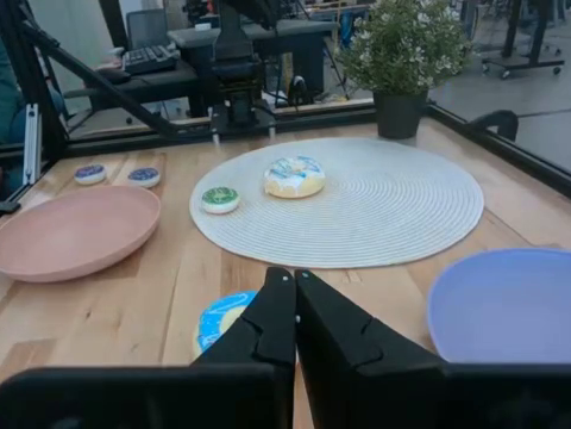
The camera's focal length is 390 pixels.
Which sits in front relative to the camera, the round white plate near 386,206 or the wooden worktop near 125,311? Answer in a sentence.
In this photo, of the round white plate near 386,206 and the wooden worktop near 125,311, the one closer to the camera is the wooden worktop.
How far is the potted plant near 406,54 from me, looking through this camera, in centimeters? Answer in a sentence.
From the lens, the potted plant near 406,54 is about 56.5 cm away.
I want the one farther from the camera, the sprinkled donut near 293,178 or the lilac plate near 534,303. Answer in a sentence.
Of the sprinkled donut near 293,178 and the lilac plate near 534,303, the one sitting further away is the sprinkled donut.
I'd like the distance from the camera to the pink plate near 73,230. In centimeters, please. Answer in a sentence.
The pink plate near 73,230 is at a depth of 48.2 cm.
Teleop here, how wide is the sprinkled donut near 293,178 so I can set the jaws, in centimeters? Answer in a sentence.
To grasp the sprinkled donut near 293,178, the gripper must open about 8.1 cm.
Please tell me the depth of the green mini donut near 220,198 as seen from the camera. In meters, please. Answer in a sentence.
Along the camera's viewing axis, the green mini donut near 220,198 is 0.498 m out.
